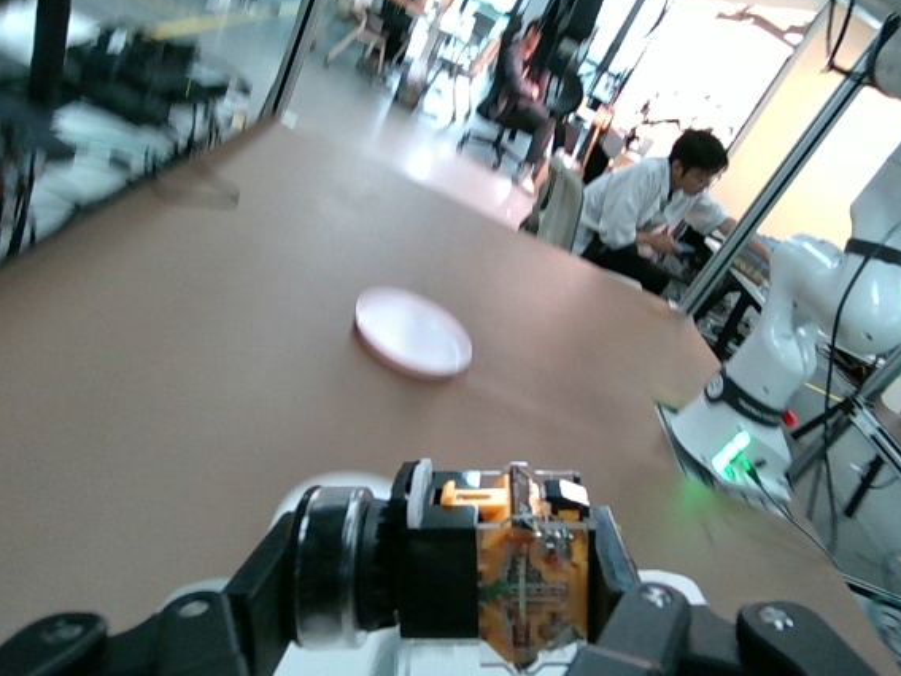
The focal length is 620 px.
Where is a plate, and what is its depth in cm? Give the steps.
Position in the image: (409, 333)
Opposite edges: (354, 314), (470, 353)
Apparent size = √((470 − 354)² + (353 − 314)²) = 122 px
True size ≈ 18.7 cm
Depth = focal length × true size ÷ apparent size = 620 × 18.7 ÷ 122 = 95.0 cm
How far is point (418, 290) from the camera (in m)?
1.08
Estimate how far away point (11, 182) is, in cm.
70.4
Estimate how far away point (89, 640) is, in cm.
10.1
